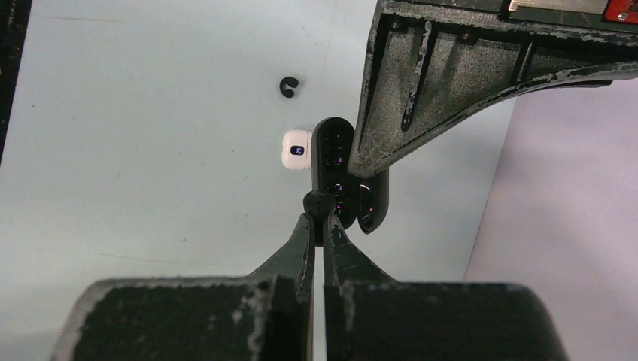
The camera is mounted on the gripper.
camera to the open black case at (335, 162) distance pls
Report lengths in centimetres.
around 17.4 cm
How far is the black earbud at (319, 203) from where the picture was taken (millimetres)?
around 146 mm
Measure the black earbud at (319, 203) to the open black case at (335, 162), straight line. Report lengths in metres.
around 0.036 m
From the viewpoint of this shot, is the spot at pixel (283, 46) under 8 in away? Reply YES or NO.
NO
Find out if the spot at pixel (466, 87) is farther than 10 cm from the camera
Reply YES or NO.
YES
